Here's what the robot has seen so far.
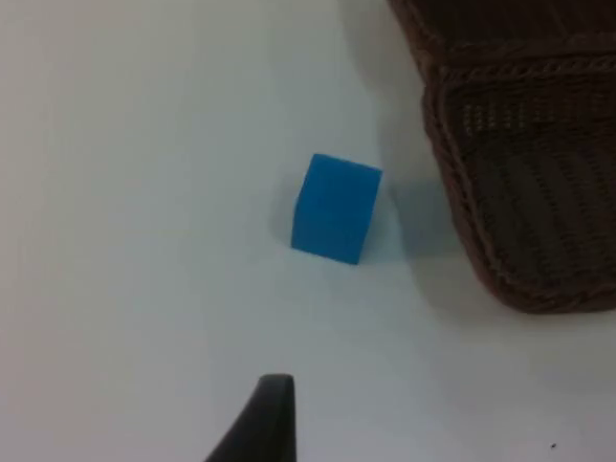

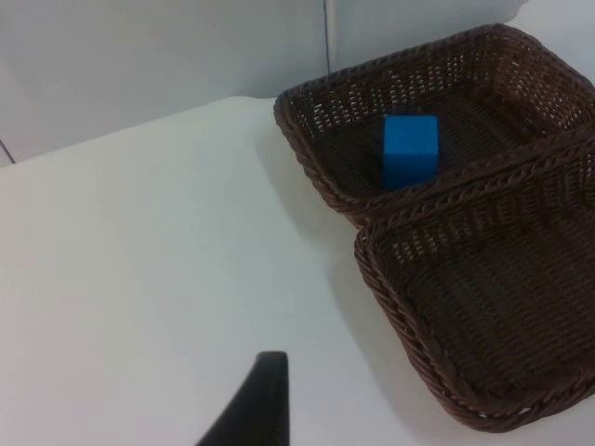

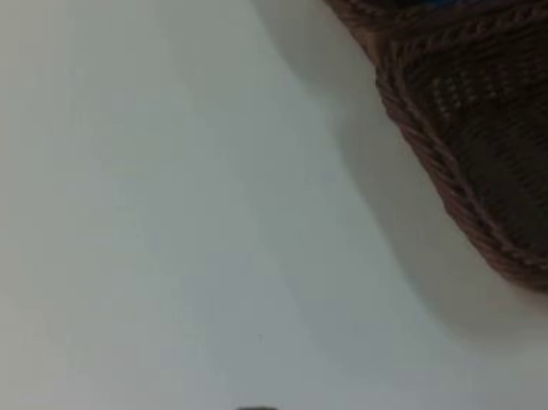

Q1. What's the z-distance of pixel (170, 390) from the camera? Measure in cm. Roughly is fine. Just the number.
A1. 46

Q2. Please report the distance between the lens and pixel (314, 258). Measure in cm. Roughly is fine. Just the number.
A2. 50

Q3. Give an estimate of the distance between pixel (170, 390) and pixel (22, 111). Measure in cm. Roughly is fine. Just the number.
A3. 24

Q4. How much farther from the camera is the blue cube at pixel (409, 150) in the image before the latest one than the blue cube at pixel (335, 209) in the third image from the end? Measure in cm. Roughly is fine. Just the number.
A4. 11

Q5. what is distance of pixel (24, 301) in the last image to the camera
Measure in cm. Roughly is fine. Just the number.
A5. 50

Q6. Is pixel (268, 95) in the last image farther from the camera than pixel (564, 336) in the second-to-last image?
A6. yep

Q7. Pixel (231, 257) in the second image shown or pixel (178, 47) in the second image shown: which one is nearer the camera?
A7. pixel (231, 257) in the second image shown

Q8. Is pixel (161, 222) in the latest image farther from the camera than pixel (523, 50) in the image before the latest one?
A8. nope

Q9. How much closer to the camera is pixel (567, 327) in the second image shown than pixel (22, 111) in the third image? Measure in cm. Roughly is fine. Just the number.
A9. 15

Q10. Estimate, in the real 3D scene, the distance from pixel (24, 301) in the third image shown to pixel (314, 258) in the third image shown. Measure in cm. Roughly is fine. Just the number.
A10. 16

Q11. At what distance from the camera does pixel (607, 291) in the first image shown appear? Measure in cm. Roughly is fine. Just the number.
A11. 38

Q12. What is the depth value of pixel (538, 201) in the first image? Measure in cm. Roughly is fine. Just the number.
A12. 47

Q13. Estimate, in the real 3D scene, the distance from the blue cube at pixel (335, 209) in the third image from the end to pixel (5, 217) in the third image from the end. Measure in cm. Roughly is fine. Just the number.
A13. 23

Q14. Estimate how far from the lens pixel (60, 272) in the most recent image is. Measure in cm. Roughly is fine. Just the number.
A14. 51

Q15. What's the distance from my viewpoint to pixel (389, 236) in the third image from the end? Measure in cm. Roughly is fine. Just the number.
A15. 46

